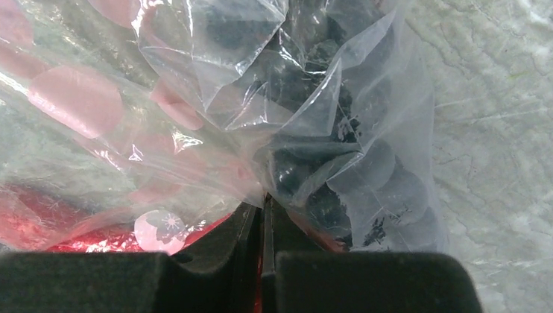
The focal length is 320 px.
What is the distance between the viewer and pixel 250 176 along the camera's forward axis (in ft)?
0.521

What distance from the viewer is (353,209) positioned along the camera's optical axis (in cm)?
13.4

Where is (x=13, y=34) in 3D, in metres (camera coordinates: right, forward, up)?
(-0.133, 0.161, 0.061)

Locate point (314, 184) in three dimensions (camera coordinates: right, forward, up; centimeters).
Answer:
(1.6, 13.2, -1.1)

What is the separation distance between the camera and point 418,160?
14.5cm

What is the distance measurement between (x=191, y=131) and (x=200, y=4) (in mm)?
60

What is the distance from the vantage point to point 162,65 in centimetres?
14.5

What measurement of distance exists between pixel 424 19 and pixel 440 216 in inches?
3.49

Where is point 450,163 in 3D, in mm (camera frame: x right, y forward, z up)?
(76, 140, -3)

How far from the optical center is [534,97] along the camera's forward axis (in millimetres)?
124

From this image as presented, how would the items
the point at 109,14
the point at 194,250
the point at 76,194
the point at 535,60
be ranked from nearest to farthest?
the point at 194,250 < the point at 535,60 < the point at 109,14 < the point at 76,194

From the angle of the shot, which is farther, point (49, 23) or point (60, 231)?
point (60, 231)

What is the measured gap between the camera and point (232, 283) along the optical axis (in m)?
0.061

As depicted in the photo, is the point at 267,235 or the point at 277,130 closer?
the point at 267,235

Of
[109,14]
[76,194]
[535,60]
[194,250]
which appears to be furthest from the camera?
[76,194]

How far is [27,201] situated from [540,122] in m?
0.276

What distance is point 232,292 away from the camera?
60 mm

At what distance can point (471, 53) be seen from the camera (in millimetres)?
121

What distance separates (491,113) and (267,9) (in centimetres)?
9.7

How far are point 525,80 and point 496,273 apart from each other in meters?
0.097

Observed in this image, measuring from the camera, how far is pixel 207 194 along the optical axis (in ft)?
0.573

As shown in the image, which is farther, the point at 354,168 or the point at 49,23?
the point at 49,23
